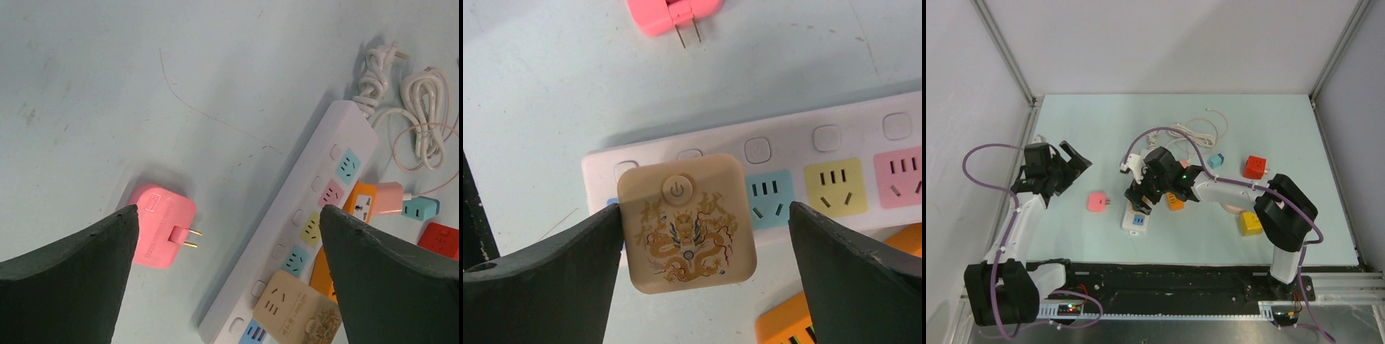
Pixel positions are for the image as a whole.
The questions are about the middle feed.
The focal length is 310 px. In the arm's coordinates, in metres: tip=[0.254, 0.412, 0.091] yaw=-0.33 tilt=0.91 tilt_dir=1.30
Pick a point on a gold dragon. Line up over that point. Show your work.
Gold dragon: at (688, 222)
Where the gripper would land: (707, 208)
Gap right in the picture ≈ -0.006 m
Gap up in the picture ≈ -0.004 m
Picture right, in the arm's axes = (cos(yaw), sin(yaw)) = (cos(-0.33), sin(-0.33)) = (0.946, -0.324)
Picture up, in the arm's axes = (-sin(yaw), cos(yaw)) = (0.324, 0.946)
Move = gap right × picture right + gap up × picture up = -0.006 × (0.946, -0.324) + (-0.004) × (0.324, 0.946) = (-0.007, -0.002) m
New position = tip + move = (0.254, 0.412) + (-0.007, -0.002) = (0.247, 0.410) m
Distance to move = √((-0.007)² + (-0.002)²) = 0.007 m
Already lined up (within 0.02 m)? 0.007 < 0.02, so yes
